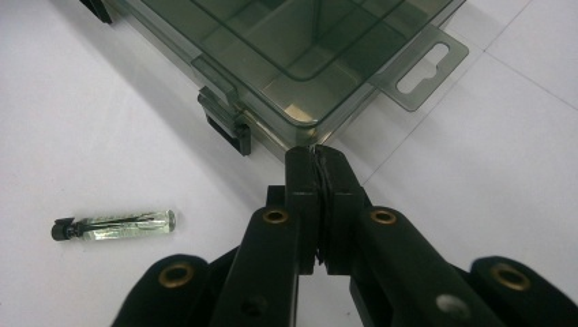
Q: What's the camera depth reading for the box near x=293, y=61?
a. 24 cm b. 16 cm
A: b.
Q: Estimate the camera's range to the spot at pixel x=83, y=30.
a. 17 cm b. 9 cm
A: a.
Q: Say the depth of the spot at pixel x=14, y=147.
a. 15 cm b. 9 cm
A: a.
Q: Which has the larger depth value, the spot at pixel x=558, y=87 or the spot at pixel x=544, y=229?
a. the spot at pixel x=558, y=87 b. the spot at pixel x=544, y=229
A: a.
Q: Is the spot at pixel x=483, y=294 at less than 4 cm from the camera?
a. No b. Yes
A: a.
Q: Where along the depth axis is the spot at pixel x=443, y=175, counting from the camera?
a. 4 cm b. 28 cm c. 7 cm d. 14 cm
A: d.
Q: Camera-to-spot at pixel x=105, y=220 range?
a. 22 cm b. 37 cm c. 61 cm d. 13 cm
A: d.
